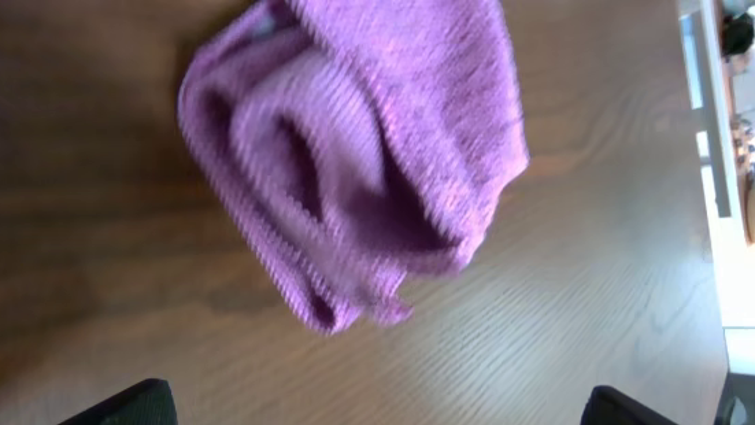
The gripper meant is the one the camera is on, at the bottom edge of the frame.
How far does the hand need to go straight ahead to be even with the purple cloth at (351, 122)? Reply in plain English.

Along the gripper's pointing direction, the purple cloth at (351, 122) lies ahead of the fingertips by 1.8 in.

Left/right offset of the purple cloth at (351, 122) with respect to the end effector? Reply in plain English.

Lining my fingers up with the purple cloth at (351, 122) takes a sideways move of 0.2 in to the left.

